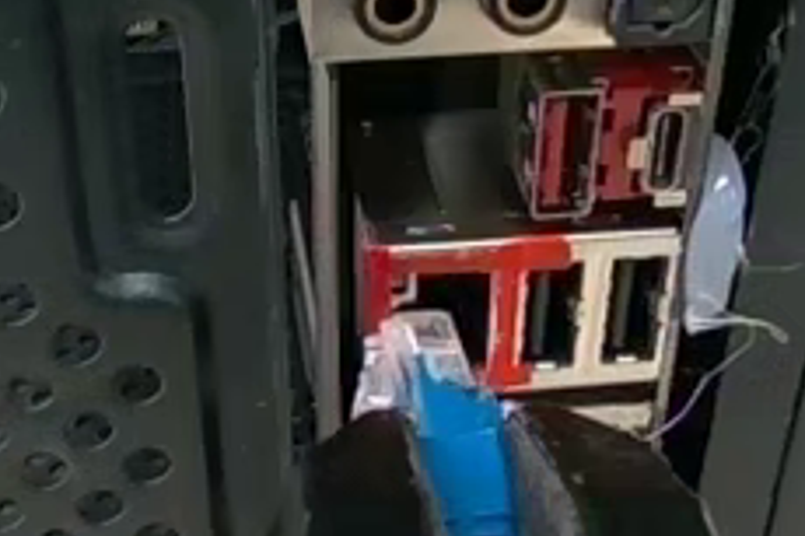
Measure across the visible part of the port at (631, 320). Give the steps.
Real size ≈ 1.2 cm
Edges: (626, 362), (640, 261)
Size in pixels = √((640 - 626)² + (362 - 261)²) = 102 px
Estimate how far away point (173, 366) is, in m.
0.142
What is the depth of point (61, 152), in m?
0.126
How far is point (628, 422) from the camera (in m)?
0.159
